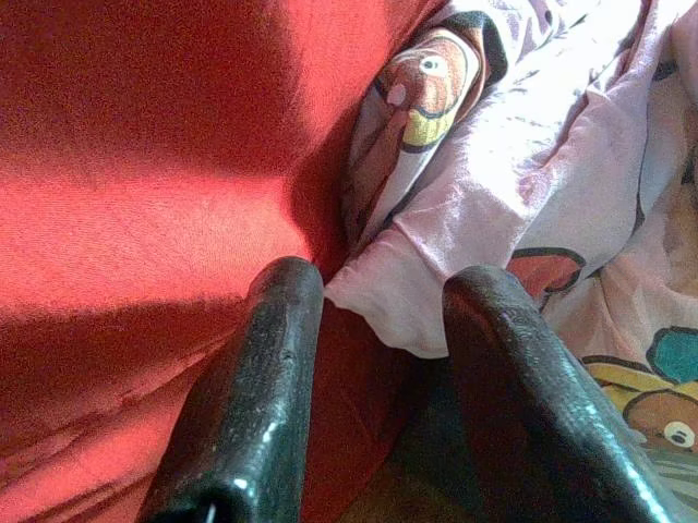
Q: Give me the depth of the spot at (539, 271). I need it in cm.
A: approximately 22 cm
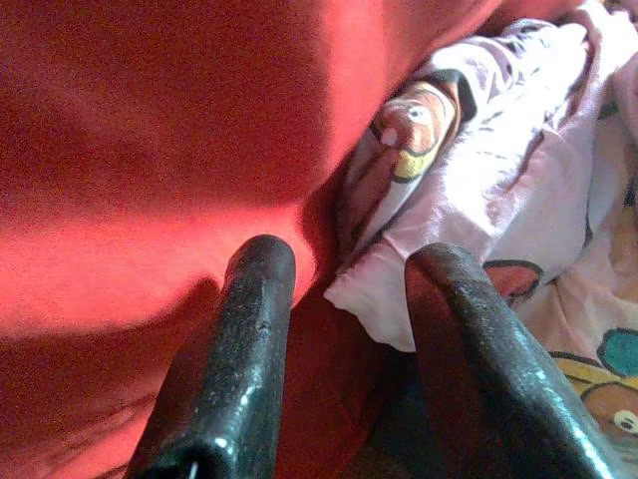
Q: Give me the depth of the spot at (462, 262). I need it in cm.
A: approximately 9 cm
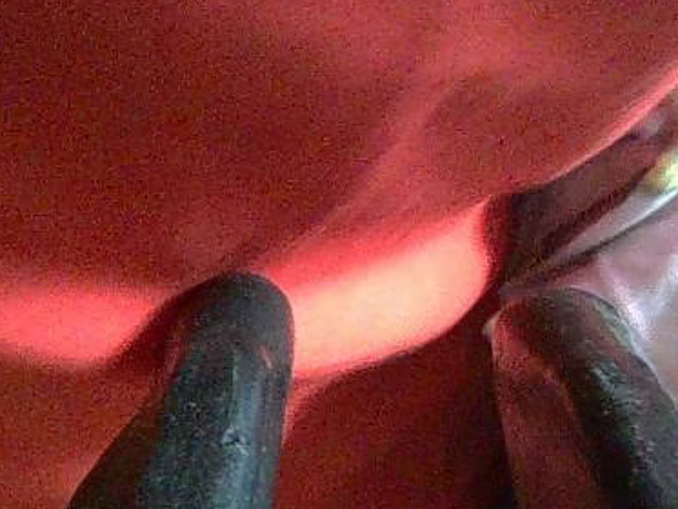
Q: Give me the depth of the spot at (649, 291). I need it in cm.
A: approximately 27 cm
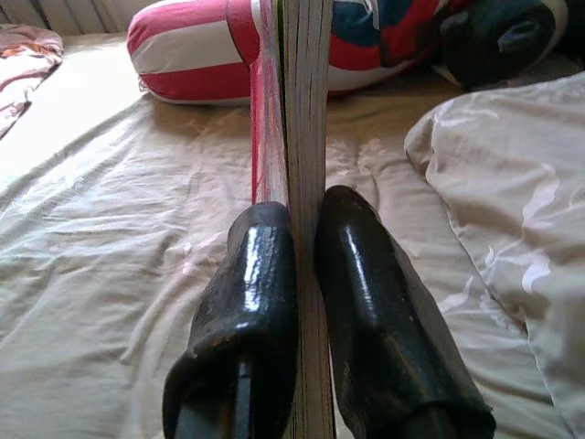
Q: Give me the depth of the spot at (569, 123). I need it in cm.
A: approximately 39 cm
